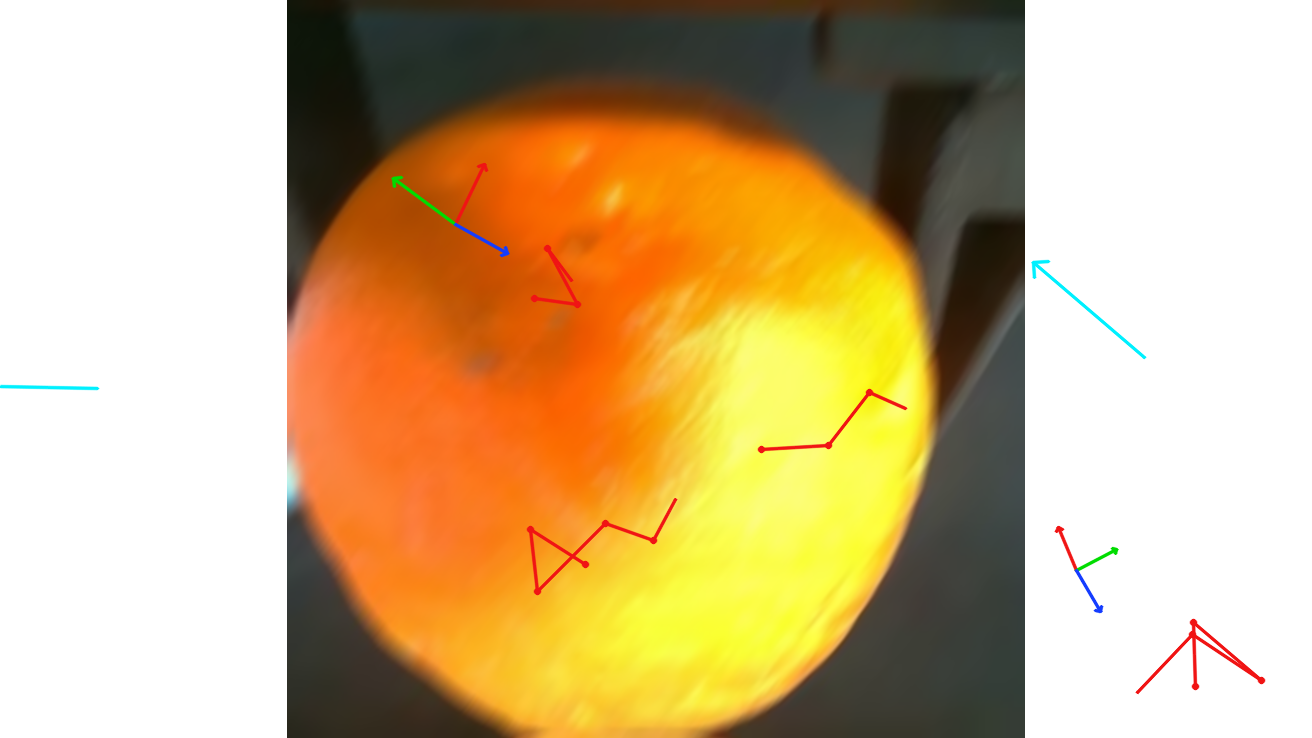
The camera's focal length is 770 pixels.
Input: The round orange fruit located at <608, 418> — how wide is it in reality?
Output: 62 mm
